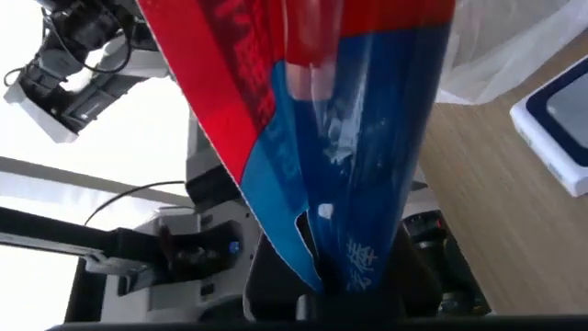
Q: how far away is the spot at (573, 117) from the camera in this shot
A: Roughly 25.9 centimeters.
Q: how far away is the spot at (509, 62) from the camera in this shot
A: Roughly 31.3 centimeters.
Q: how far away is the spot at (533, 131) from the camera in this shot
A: Roughly 28.7 centimeters.
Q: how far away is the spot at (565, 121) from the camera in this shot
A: Roughly 26.3 centimeters.
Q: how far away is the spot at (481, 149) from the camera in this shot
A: Roughly 36.2 centimeters.
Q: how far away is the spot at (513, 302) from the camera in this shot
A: Roughly 29.8 centimeters.
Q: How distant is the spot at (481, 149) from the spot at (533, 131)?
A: 7.7 centimeters
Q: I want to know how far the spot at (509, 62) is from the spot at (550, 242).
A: Around 18.4 centimeters, point to point.
